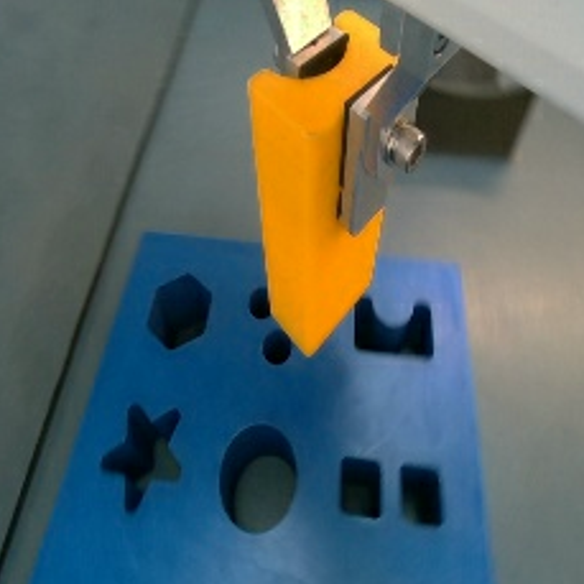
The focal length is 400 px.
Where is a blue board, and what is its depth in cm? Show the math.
Pixel: (376, 432)
Opposite edges: (87, 411), (473, 411)
Size in the image = 473 − 87 = 386 px
Real size ≈ 22.9 cm
Distance = focal length × real size ÷ size in the image = 400 × 22.9 ÷ 386 = 23.7 cm
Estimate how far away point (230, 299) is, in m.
0.270
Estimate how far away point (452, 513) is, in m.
0.212
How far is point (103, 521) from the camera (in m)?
0.211
